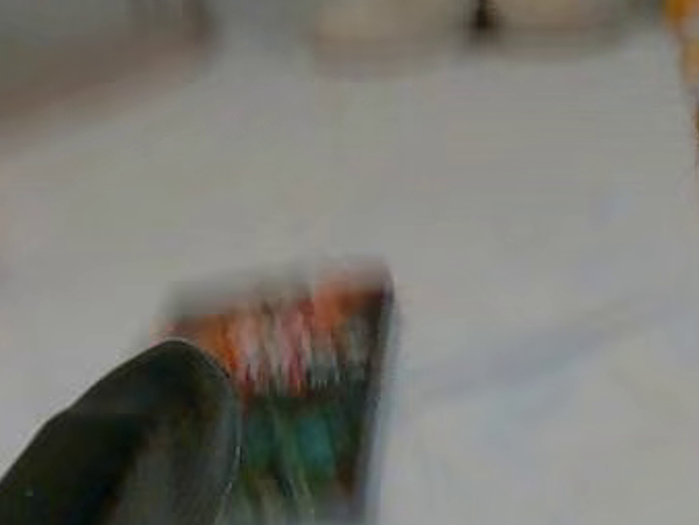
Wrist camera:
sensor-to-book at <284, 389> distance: 0.452 m.
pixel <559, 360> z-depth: 0.454 m.
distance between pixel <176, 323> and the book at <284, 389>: 0.123 m.
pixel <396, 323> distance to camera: 0.515 m.
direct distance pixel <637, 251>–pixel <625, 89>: 0.397 m.
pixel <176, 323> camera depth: 0.546 m.
